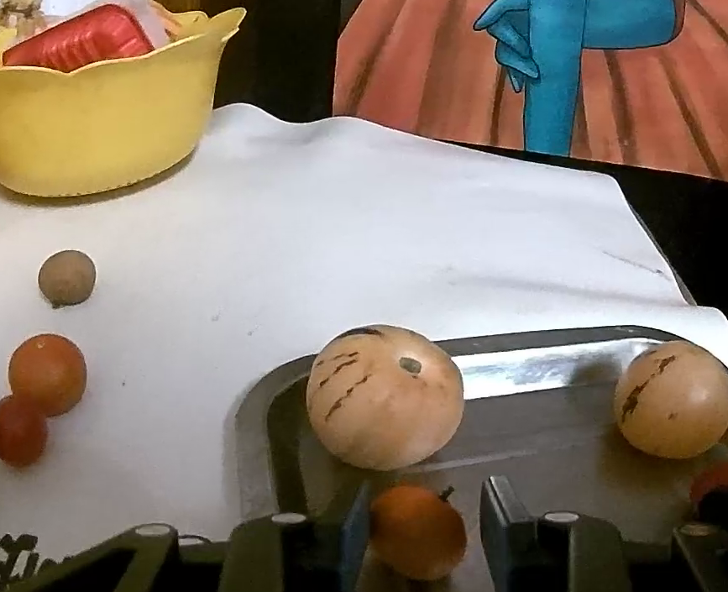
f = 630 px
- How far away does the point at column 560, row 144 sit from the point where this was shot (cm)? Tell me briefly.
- Maybe 76.3 cm.
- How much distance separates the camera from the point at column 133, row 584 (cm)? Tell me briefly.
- About 7.7 cm.
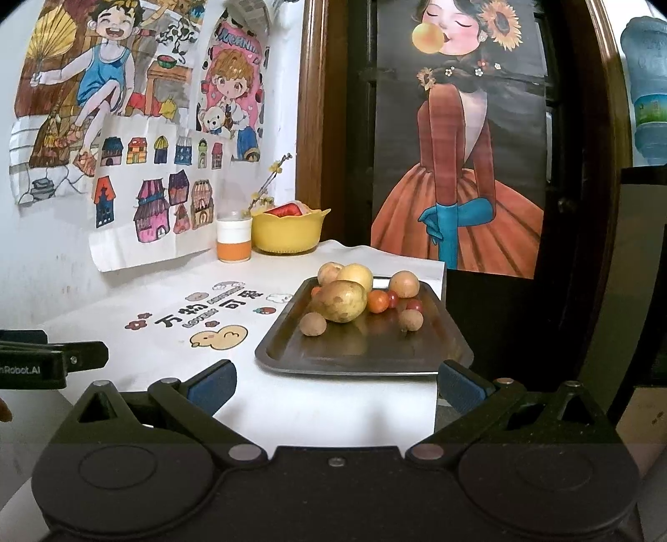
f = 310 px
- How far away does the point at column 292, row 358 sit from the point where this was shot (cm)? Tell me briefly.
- Maybe 30.2 cm.
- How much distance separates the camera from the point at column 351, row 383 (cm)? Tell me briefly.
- About 26.8 cm.
